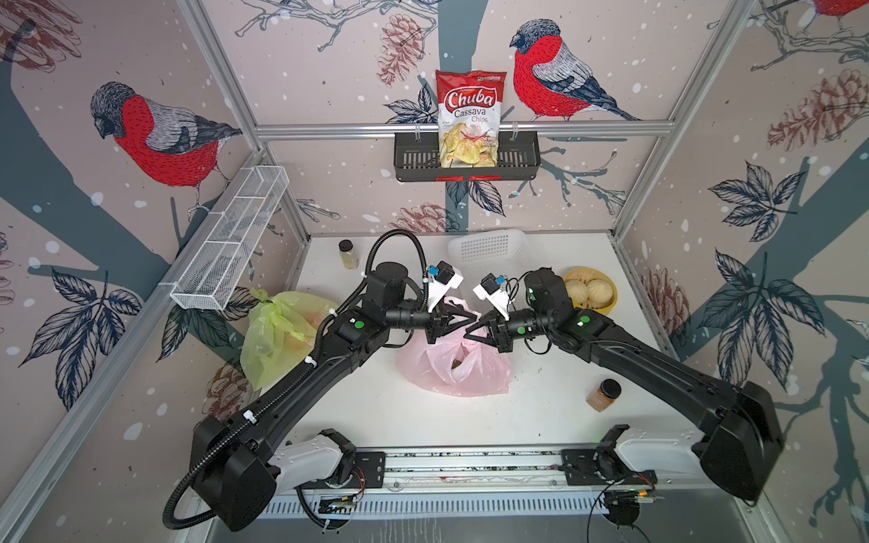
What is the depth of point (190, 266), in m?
0.678
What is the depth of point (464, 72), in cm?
86.9
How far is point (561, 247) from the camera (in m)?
1.222
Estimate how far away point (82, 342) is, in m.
0.519
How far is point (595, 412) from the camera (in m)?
0.828
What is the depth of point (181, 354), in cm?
70.0
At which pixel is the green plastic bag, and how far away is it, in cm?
(280, 333), 81.7 cm
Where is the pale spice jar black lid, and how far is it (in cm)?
(349, 259), 109.2 cm
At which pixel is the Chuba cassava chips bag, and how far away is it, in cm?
(468, 102), 86.4 cm
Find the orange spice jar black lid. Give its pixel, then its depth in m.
(600, 399), 0.789 m
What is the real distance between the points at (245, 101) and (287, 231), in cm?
43.4
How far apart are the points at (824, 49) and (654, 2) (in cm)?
33.3
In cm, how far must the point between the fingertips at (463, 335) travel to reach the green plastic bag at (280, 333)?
46.2
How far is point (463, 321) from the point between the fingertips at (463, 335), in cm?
4.6
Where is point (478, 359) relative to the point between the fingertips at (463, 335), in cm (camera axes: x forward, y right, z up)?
-2.6, 2.9, -4.4
